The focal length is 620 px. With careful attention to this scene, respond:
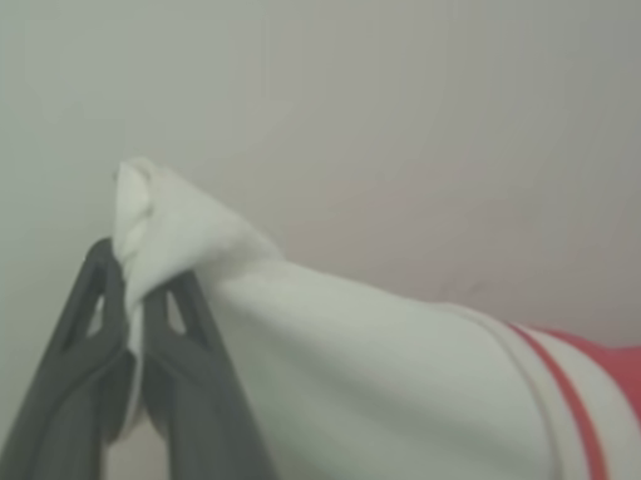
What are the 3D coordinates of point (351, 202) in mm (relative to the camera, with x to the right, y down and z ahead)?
(10, -14, 235)

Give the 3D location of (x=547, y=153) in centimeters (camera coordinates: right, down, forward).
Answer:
(8.1, -3.2, 25.2)

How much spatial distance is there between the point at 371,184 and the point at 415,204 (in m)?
0.019

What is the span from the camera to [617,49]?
0.247m

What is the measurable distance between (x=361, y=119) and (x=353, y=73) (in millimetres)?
17

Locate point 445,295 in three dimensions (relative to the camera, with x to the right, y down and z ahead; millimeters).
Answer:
(47, 21, 260)

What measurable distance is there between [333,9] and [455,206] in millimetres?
87

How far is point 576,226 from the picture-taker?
0.875ft

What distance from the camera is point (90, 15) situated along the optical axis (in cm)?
18.5

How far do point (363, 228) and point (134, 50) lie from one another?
0.105 metres

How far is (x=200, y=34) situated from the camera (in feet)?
0.651

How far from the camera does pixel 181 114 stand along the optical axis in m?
0.206

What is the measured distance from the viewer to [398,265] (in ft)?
0.818

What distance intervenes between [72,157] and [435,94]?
0.423 ft

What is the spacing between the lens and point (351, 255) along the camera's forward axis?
0.242 meters

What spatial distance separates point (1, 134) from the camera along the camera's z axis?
188 millimetres

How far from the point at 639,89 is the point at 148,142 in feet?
0.590

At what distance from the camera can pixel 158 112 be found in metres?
0.203
